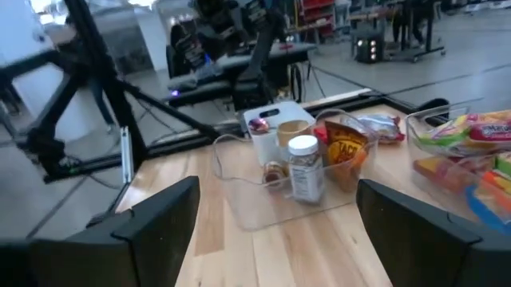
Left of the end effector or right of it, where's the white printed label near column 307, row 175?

Right.

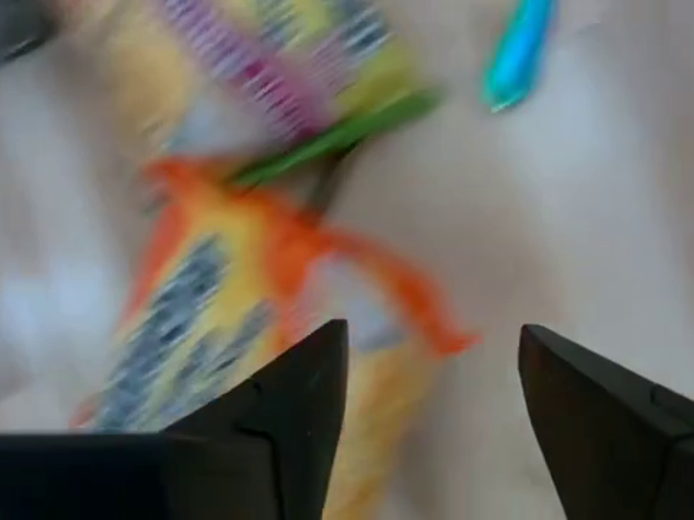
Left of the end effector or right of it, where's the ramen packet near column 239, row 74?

Left.

